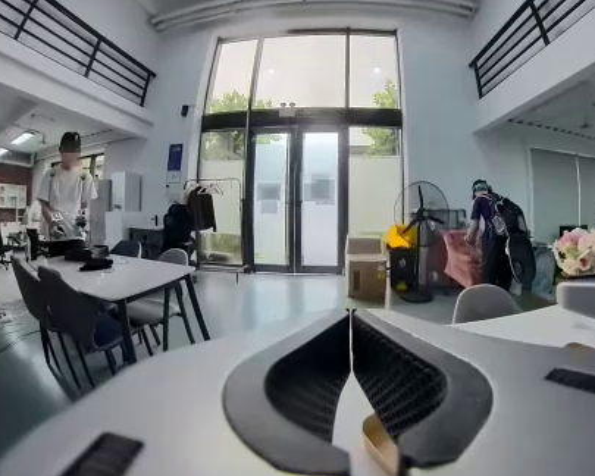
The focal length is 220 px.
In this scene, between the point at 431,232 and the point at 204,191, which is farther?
the point at 204,191

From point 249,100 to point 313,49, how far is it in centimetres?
148.8

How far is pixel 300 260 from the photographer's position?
3655mm

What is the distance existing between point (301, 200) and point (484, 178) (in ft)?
9.723

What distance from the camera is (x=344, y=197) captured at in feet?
11.011

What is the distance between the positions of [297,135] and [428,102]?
2.195 metres

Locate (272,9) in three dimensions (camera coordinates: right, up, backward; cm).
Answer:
(-70.9, 391.1, -273.5)

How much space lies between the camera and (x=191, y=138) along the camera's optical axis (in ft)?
11.280

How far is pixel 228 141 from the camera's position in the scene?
3612 millimetres

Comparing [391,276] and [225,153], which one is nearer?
[391,276]

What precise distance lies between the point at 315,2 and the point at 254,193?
3.468 metres

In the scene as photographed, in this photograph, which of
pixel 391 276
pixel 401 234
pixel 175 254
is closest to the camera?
pixel 175 254

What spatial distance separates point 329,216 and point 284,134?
1.553 meters

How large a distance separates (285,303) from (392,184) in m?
2.351

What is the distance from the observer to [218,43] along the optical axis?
332.8 cm

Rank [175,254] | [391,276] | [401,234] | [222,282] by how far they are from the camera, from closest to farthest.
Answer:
[175,254] → [401,234] → [391,276] → [222,282]

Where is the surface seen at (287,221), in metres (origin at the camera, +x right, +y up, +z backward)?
(-0.169, 0.267, -3.601)

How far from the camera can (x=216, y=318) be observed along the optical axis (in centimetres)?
235.0

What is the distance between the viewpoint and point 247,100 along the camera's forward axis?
11.227ft

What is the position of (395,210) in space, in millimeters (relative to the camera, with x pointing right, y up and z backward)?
(1501, 395, -3152)

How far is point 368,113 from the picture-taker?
3.048 metres

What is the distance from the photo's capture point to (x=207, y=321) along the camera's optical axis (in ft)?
7.481

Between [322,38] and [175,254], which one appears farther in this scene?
[322,38]
